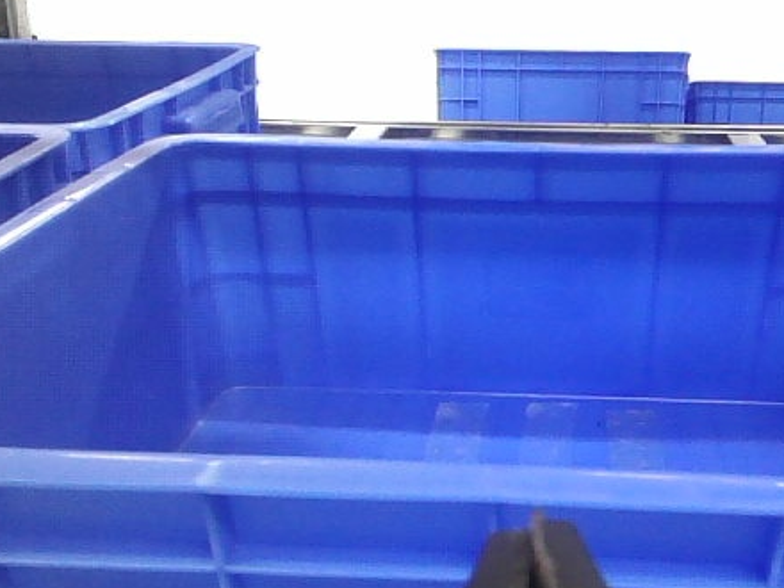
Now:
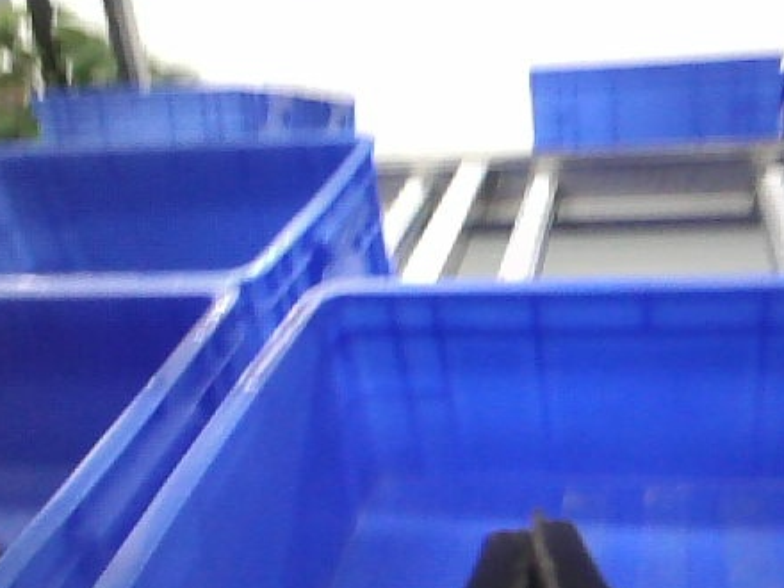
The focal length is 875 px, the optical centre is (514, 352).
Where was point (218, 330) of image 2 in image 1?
[37, 164]
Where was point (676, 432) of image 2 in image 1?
[564, 330]
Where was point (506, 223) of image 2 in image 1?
hidden
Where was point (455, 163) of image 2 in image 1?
[351, 127]
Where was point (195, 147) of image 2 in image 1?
[52, 43]
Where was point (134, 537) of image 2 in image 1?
out of view
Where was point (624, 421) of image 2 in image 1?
[509, 316]
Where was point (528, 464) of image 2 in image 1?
[401, 367]
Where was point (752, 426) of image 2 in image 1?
[646, 326]
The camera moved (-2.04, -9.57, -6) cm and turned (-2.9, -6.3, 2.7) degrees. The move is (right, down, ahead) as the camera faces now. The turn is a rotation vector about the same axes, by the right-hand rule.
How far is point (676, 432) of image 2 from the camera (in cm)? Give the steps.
Same point in image 1: (564, 330)
Lens distortion: small
Without the rotation = (564, 330) rotated by (2.9, 6.3, -2.7) degrees = (660, 280)
Disparity in y = 280 − 432 = -152 px
Pixels from centre = 280 − 352 = -72 px
Depth = (focal length × move down − pixels from centre × move ahead) / disparity = (875 × (-9.57) − (-72) × (-6)) / (-152) = (-8373.75 − 432) / (-152) = -8805.75 / (-152) = 57.9 cm
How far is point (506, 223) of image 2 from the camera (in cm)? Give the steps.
Same point in image 1: hidden, so can't triangulate
Depth ≈ 117.8 cm
